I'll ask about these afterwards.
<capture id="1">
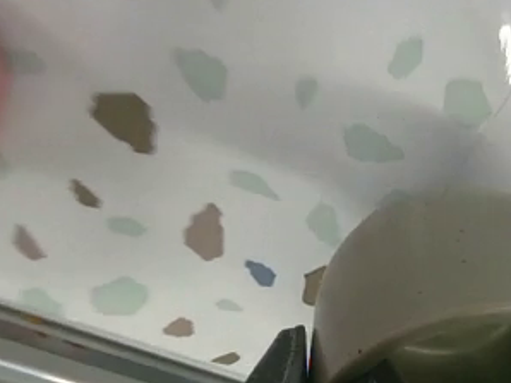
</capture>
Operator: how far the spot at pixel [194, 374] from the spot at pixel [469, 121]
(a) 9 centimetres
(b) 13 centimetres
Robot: (b) 13 centimetres
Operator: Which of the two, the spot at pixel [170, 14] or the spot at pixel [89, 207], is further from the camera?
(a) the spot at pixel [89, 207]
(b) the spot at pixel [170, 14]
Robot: (a) the spot at pixel [89, 207]
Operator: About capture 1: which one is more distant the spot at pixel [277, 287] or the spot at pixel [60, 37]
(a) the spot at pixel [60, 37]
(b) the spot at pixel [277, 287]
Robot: (b) the spot at pixel [277, 287]
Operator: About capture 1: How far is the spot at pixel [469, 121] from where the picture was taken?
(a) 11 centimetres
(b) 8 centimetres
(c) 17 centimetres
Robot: (c) 17 centimetres
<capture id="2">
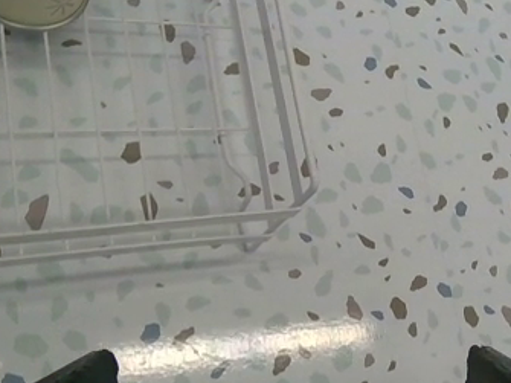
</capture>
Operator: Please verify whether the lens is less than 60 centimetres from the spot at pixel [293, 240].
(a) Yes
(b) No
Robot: (a) Yes
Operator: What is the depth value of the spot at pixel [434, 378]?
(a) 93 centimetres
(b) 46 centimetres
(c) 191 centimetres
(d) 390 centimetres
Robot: (b) 46 centimetres
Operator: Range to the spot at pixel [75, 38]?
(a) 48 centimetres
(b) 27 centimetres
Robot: (a) 48 centimetres
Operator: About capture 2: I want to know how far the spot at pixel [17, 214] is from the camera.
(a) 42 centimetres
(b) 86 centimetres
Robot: (a) 42 centimetres
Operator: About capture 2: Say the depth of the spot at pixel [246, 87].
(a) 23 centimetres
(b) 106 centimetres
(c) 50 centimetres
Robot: (c) 50 centimetres
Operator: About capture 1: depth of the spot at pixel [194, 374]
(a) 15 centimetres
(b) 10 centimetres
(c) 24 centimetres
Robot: (c) 24 centimetres
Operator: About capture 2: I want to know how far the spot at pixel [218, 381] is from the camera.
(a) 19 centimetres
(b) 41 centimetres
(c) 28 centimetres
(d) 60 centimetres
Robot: (b) 41 centimetres
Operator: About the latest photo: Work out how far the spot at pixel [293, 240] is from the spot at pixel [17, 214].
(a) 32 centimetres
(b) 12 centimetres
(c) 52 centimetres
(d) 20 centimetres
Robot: (d) 20 centimetres
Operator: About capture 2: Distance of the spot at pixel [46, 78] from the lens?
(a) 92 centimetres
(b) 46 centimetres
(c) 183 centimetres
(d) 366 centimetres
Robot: (b) 46 centimetres
